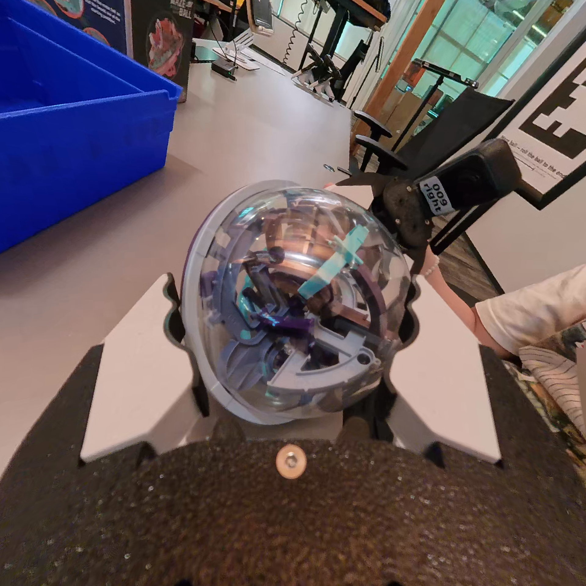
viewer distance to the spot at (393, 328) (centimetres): 13
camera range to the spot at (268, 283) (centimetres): 12
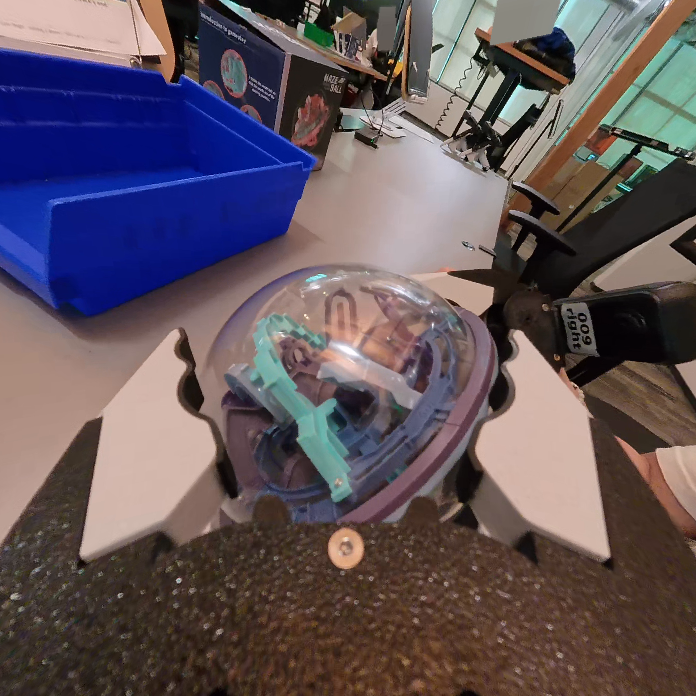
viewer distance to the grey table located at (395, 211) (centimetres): 64
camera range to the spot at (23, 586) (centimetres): 5
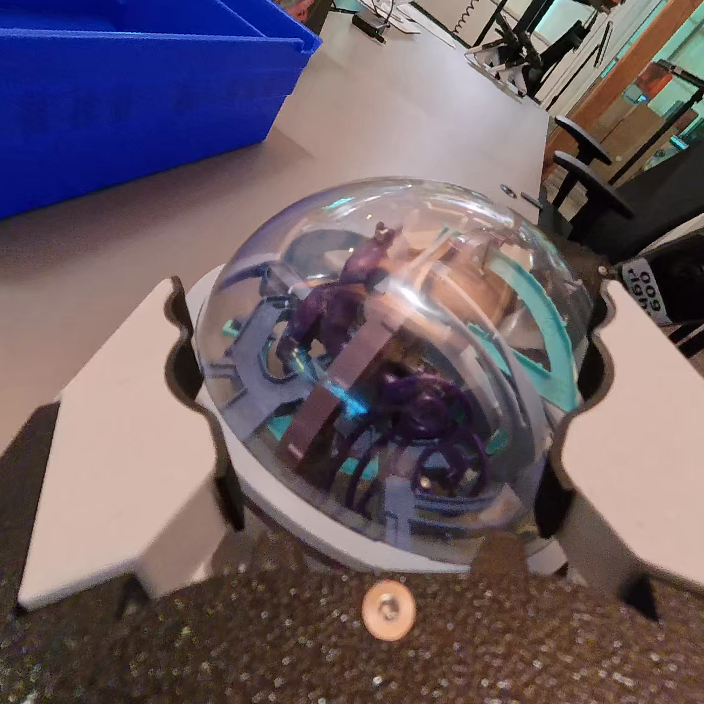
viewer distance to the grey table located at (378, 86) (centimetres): 69
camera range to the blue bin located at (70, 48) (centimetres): 18
